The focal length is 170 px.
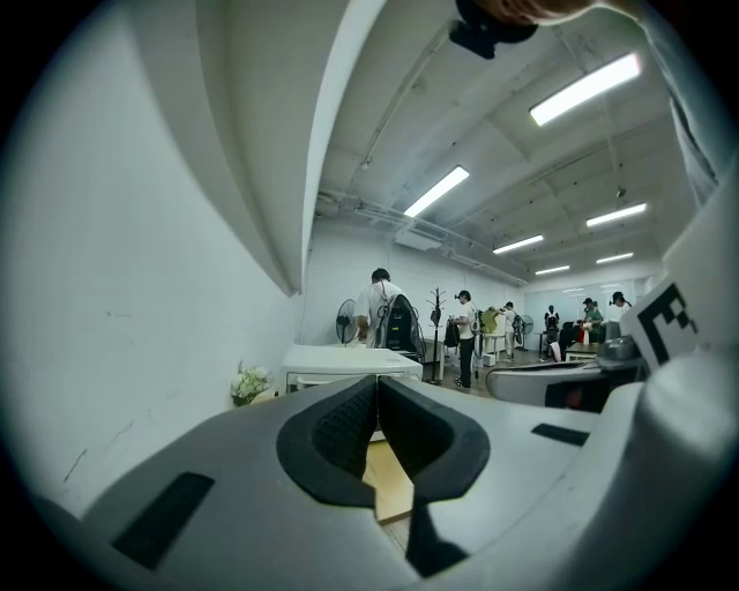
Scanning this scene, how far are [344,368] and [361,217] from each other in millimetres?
3814

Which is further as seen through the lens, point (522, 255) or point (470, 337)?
point (522, 255)

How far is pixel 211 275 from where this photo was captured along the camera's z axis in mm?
301

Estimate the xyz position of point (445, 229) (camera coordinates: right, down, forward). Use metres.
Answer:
(1.476, -1.320, 3.309)

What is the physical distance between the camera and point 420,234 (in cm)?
349.9

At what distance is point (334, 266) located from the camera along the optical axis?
353.9 cm

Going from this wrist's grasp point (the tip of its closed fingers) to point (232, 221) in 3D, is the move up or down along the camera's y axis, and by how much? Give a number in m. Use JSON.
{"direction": "up", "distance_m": 0.236}

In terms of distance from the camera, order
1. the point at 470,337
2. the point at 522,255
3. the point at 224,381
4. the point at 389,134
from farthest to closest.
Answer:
the point at 522,255 → the point at 470,337 → the point at 389,134 → the point at 224,381

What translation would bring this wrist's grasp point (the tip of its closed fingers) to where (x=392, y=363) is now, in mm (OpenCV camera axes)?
(52, 169, 419)

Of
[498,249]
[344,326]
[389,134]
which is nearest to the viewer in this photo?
[389,134]

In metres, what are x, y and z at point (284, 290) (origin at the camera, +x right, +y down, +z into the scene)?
(-0.930, -0.032, 1.716)

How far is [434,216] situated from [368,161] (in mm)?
2228

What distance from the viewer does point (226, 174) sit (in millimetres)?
256

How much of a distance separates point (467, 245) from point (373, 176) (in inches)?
124.71

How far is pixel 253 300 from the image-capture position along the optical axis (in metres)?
0.653

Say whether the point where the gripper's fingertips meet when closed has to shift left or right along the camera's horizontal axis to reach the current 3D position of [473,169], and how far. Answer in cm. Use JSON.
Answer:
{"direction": "right", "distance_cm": 153.2}

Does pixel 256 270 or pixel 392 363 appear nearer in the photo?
pixel 392 363

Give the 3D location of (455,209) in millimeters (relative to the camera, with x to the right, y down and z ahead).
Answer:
(1697, -1732, 3197)

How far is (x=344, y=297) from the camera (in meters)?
3.549

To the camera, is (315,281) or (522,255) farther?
(522,255)

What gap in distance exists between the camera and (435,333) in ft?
9.893

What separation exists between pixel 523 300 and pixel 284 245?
25.927ft

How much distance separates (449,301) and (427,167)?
3.349 m

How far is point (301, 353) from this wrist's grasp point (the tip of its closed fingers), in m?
0.493

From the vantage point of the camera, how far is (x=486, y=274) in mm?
5223

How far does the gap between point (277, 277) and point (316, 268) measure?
7.404 ft

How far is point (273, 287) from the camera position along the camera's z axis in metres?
1.081
